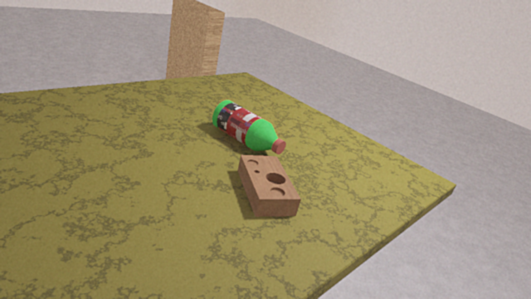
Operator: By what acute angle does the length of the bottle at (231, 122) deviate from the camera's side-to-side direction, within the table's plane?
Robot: ~41°
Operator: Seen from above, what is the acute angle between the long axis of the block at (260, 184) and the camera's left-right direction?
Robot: ~74°
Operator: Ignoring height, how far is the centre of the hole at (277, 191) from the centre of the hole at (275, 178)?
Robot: ~40 millimeters
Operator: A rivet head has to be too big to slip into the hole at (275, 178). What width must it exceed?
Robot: ~36 millimeters
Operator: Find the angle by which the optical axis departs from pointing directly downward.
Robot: ~62°
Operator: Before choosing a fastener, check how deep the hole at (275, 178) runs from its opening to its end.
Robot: ~18 millimeters
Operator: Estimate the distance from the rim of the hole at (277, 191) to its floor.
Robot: ~6 millimeters
